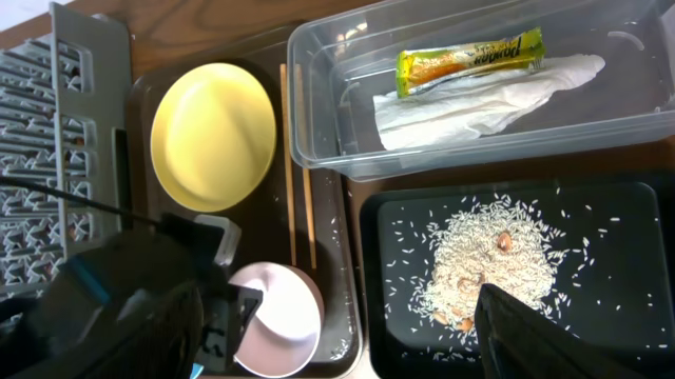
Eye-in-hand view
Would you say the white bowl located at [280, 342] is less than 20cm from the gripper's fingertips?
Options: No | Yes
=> No
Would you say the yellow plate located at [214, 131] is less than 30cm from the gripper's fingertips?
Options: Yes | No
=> No
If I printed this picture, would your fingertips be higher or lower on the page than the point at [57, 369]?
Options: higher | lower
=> higher
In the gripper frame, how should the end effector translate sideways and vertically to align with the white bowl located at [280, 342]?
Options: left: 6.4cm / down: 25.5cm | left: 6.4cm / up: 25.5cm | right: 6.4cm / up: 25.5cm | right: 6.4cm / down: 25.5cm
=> left: 6.4cm / down: 25.5cm
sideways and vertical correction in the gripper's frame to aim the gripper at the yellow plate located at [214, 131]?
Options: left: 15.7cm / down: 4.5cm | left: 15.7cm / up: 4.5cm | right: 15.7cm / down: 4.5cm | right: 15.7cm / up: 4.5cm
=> left: 15.7cm / down: 4.5cm
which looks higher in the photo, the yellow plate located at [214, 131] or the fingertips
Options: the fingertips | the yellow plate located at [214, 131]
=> the yellow plate located at [214, 131]
